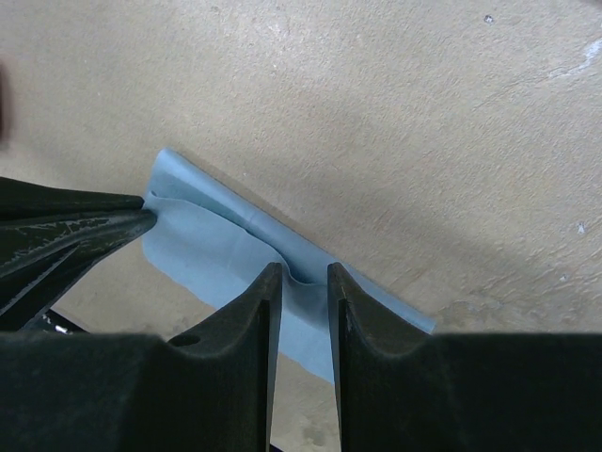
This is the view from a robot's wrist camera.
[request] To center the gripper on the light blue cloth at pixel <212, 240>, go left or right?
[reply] Left.
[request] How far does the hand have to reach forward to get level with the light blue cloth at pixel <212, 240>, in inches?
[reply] 0.8 in.
